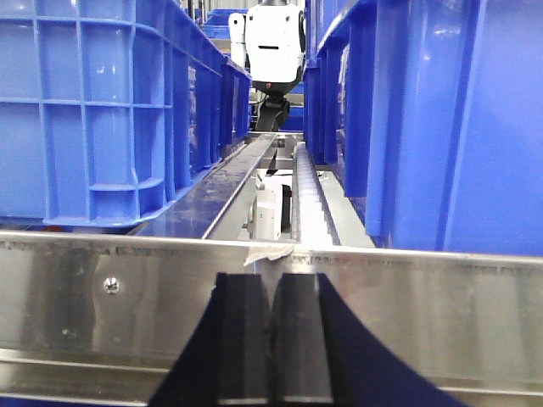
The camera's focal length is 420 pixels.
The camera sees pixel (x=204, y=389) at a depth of 7.1 centimetres.
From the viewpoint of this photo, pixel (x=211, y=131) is 57.7 centimetres away.
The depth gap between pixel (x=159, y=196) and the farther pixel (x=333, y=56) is 19.2 centimetres.
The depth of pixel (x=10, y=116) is 26.0 centimetres.
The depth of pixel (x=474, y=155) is 21.4 centimetres.
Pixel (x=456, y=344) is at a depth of 21.9 centimetres.
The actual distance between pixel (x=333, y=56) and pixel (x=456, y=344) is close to 37.3 centimetres.
